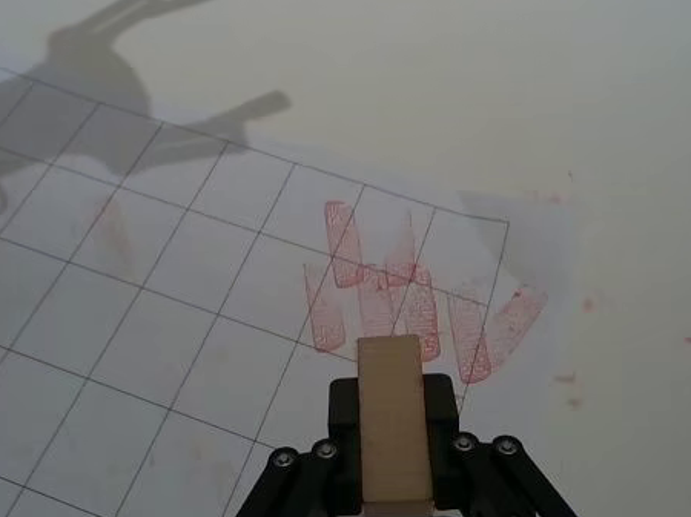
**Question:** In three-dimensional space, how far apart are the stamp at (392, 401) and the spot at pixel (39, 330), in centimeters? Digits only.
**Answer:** 15.4

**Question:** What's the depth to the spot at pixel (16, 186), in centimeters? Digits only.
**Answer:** 27.1

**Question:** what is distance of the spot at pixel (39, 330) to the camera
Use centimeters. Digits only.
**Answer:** 23.9

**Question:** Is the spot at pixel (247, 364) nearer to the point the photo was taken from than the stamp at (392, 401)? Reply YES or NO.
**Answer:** NO.

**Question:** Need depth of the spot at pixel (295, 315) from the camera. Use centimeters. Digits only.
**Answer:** 24.4

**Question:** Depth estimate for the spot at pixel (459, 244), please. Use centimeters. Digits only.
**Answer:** 25.9

